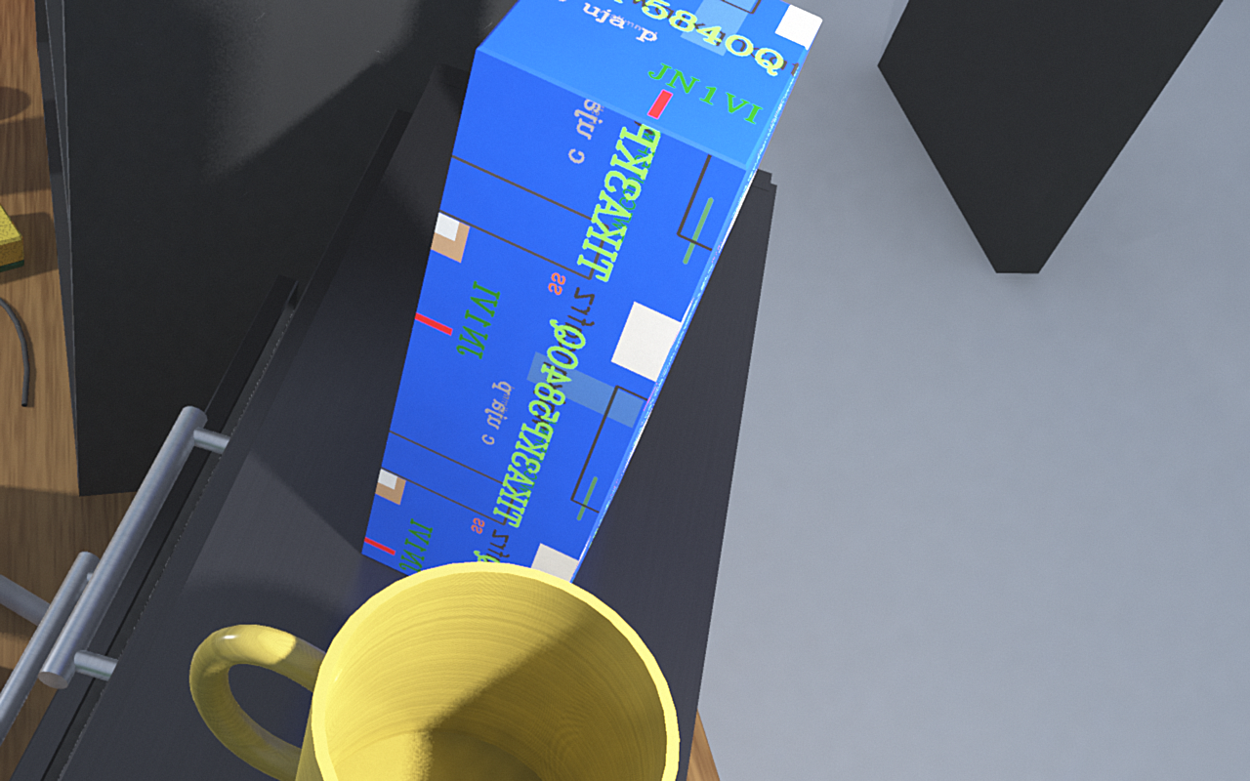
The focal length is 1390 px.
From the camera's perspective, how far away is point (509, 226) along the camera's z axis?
35.4cm

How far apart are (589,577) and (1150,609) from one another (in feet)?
6.10

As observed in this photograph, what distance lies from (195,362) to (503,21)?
1.927 ft

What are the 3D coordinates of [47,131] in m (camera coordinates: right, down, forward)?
(-0.467, -0.210, 1.122)

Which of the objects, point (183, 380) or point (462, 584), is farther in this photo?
point (183, 380)

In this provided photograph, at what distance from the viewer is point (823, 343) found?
92.03 inches

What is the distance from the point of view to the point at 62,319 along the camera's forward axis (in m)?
1.02

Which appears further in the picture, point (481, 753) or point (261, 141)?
point (261, 141)

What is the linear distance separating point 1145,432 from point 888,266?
533mm

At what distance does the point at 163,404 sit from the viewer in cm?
88.3

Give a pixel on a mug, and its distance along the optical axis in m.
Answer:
(457,686), 0.411 m

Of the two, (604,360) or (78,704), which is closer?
(604,360)

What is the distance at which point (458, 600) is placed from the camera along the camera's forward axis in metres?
0.38

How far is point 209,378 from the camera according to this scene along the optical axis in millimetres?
877

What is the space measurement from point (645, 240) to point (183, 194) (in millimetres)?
488

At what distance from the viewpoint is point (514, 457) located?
0.41m

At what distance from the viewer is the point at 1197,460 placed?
239.8 cm

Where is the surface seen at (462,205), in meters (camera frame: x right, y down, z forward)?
(-0.041, -0.047, 0.354)
